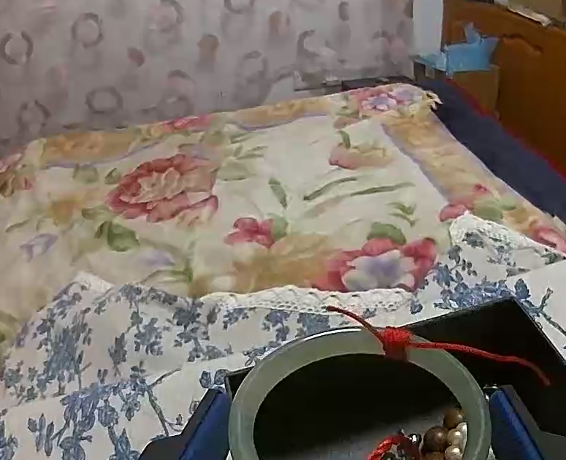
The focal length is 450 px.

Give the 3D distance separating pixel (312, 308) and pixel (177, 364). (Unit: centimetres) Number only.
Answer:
20.6
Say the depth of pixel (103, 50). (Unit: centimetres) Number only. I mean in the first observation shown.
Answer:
166.6
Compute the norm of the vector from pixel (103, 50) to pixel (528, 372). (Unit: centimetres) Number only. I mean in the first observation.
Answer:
191.6
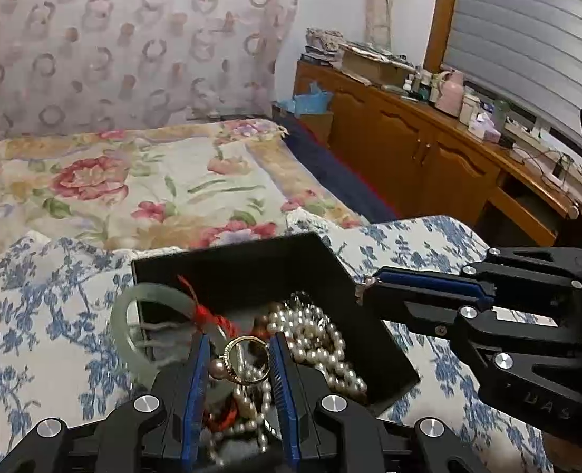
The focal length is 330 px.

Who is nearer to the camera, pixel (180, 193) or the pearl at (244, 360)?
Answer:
pearl at (244, 360)
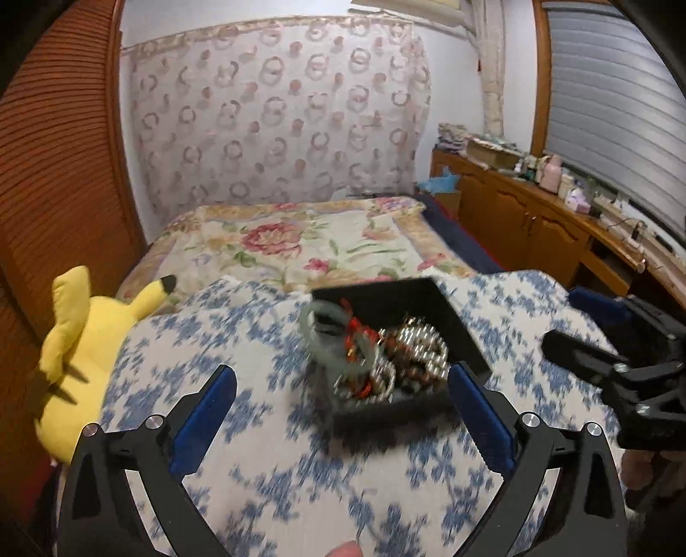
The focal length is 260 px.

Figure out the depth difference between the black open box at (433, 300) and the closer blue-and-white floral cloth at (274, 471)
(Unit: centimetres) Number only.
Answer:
9.6
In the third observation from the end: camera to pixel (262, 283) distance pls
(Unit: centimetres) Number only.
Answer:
67.0
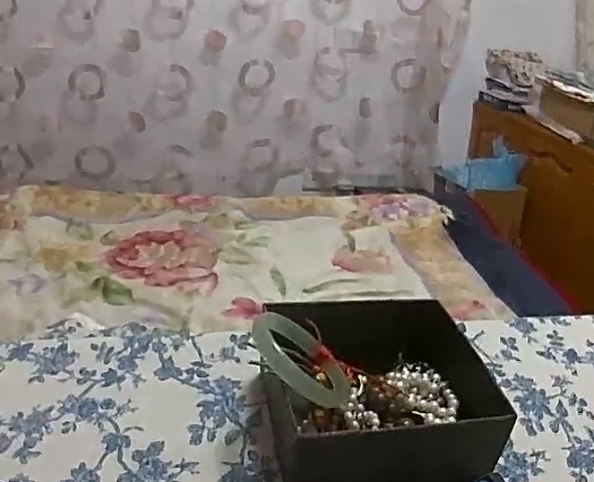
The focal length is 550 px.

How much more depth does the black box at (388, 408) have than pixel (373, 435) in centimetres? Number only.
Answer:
6.5
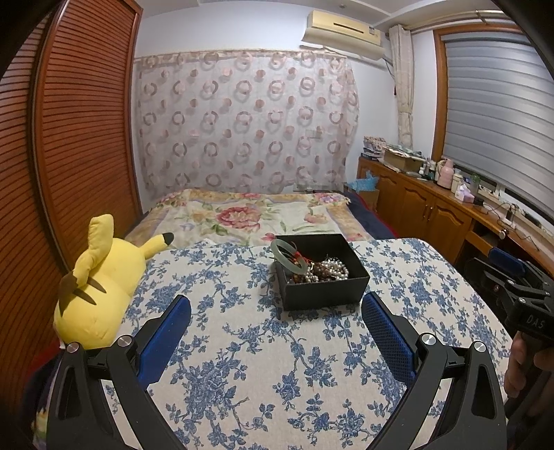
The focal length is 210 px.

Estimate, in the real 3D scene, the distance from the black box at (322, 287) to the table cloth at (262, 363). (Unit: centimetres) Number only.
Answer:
13.0
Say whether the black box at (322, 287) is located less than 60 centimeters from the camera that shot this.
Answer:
Yes
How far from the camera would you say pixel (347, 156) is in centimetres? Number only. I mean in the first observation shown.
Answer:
100.9
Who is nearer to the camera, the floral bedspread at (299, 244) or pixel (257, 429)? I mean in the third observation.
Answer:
pixel (257, 429)
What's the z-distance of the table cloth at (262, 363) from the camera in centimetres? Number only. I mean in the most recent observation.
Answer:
22.8
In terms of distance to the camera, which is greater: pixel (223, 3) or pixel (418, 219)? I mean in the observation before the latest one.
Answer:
pixel (223, 3)
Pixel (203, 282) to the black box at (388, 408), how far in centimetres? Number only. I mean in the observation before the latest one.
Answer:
79.9
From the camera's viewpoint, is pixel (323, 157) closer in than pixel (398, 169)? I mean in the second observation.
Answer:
Yes
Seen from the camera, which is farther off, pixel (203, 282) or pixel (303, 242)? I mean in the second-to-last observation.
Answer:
pixel (303, 242)
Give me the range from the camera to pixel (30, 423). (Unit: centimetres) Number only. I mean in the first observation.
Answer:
20.9
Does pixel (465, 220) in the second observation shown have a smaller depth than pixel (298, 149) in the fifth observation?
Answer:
Yes
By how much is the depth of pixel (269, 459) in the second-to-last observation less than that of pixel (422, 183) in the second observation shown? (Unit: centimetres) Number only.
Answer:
112.7
